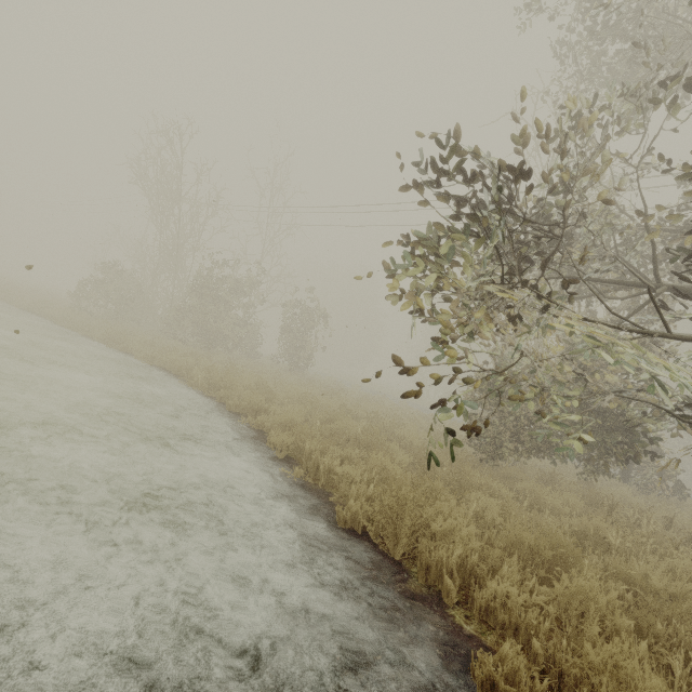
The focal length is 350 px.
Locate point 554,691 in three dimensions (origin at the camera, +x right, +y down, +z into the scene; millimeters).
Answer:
(1612, 2676, 2680)

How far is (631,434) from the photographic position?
748 cm

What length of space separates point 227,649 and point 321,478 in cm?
305

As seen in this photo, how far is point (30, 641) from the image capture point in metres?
2.16

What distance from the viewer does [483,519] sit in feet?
18.1

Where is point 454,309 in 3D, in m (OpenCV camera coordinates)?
(1.14, -0.38, 3.63)

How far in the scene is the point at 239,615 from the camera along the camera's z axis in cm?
273

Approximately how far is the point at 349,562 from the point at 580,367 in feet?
22.2

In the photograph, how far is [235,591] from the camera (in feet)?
9.73

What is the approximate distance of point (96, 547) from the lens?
311 centimetres

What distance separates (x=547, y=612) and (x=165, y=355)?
12.4 meters

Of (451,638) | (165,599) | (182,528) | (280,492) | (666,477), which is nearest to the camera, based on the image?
(165,599)

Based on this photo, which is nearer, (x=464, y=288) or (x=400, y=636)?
(x=400, y=636)

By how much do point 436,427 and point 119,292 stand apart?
20.0 m

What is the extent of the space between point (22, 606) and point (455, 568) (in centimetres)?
368

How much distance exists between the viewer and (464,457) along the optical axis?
793cm

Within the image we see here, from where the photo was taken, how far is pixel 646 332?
372cm

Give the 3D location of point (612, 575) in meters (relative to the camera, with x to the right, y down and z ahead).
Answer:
(3.55, 3.06, 4.61)

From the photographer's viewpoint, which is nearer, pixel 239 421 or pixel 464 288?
pixel 464 288

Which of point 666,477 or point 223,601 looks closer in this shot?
point 223,601

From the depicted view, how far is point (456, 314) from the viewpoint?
361cm

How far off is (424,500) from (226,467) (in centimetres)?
303

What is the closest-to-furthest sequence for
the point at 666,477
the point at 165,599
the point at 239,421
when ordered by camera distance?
the point at 165,599 < the point at 239,421 < the point at 666,477
